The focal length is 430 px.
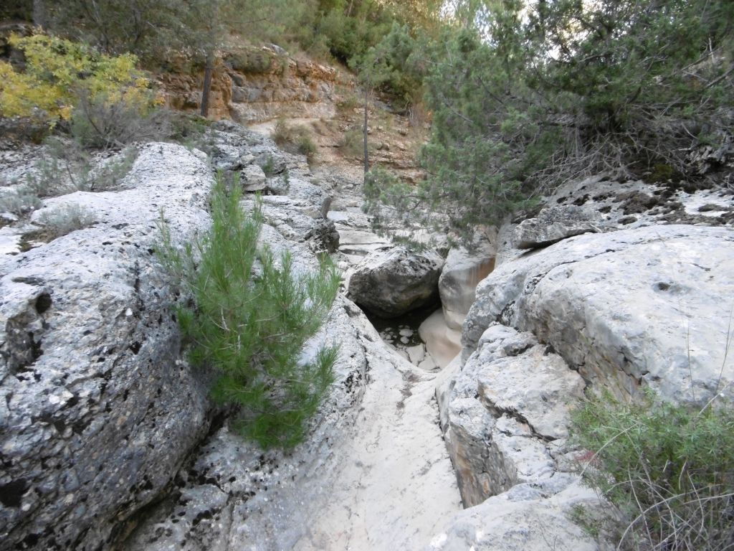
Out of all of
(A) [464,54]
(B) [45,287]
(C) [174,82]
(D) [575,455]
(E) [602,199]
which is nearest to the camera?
(D) [575,455]

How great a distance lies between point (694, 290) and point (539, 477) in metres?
1.24

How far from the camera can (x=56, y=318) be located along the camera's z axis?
228 centimetres

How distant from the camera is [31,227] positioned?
3.27 meters

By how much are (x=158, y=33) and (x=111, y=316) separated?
10202mm

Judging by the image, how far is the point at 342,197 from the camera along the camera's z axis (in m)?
12.7

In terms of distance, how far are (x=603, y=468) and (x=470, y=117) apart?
16.5ft

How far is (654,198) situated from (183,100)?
12947 millimetres

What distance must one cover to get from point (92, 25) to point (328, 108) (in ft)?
26.2

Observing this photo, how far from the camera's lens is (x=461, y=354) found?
13.3 feet

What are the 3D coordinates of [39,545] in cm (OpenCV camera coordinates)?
(-154, 127, 201)

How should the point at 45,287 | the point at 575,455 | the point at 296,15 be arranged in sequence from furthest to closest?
the point at 296,15 > the point at 45,287 > the point at 575,455

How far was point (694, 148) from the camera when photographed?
410cm

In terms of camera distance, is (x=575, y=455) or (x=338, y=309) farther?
(x=338, y=309)

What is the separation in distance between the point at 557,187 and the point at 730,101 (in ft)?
5.32

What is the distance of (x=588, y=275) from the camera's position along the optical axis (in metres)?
2.54

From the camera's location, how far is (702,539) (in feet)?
3.97

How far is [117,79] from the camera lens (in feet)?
23.5

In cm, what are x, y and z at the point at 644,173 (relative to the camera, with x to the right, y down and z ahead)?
(278, -102, 429)

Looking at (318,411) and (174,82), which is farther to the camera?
(174,82)

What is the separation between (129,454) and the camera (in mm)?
2412

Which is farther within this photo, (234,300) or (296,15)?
(296,15)

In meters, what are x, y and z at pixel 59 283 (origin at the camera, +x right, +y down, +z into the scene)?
(-1.72, 0.05, 2.40)
